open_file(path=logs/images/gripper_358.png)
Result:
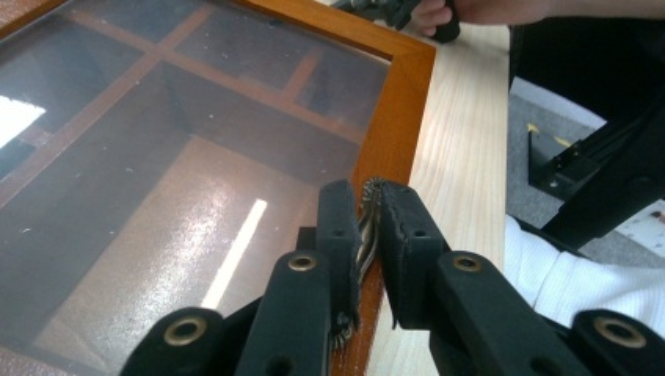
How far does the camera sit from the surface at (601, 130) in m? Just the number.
1.24

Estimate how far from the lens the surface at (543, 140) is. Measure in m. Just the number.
1.48

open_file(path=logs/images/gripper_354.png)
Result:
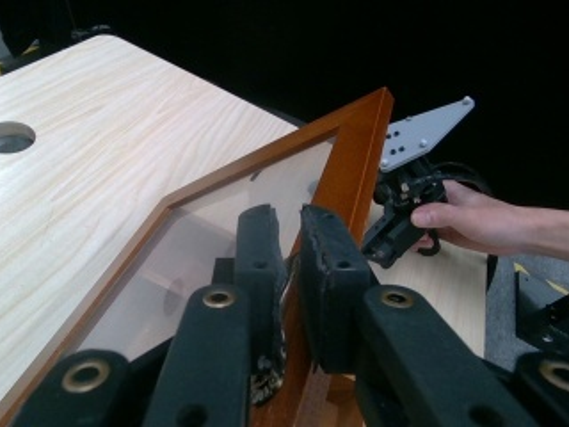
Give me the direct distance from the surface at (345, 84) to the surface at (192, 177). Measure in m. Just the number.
0.45

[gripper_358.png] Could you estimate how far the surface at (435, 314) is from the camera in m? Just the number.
0.08

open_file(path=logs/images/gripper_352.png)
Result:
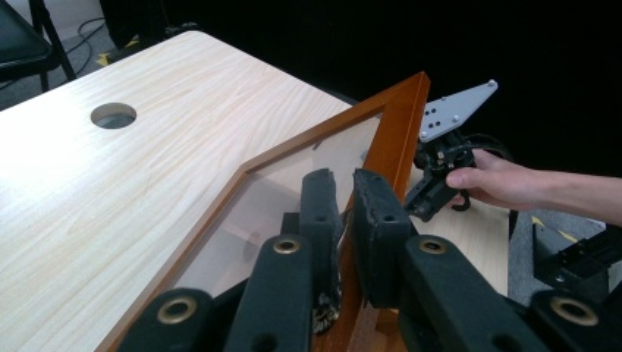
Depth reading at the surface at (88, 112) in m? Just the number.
0.39

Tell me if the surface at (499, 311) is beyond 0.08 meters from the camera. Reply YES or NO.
NO

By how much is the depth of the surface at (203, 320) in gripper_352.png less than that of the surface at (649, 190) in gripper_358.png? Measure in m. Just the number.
0.32

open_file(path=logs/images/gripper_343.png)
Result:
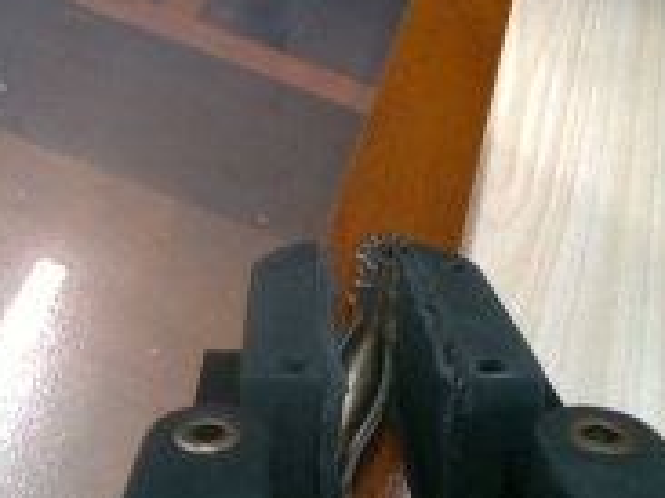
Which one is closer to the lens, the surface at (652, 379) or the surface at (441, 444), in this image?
surface at (441, 444)

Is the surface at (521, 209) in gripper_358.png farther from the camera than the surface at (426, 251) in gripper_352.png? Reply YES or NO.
YES

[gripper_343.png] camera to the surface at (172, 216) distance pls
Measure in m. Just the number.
0.18

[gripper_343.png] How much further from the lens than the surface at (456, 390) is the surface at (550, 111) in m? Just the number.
0.18

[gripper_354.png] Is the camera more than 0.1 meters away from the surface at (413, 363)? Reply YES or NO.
NO

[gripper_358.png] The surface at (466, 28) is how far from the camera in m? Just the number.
0.37

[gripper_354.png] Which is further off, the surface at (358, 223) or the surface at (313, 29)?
surface at (313, 29)

